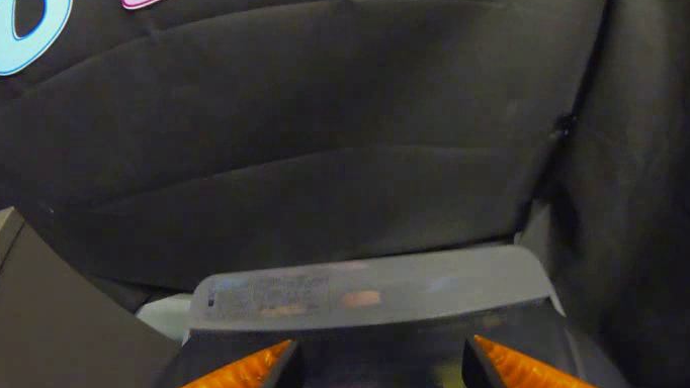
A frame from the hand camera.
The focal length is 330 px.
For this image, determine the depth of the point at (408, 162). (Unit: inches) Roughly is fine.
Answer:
17 in
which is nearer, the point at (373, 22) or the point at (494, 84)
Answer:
The point at (373, 22)
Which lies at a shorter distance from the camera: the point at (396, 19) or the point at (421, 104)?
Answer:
The point at (396, 19)
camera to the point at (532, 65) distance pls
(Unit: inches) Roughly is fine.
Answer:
14 in
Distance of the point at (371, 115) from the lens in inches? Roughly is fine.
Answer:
15 in
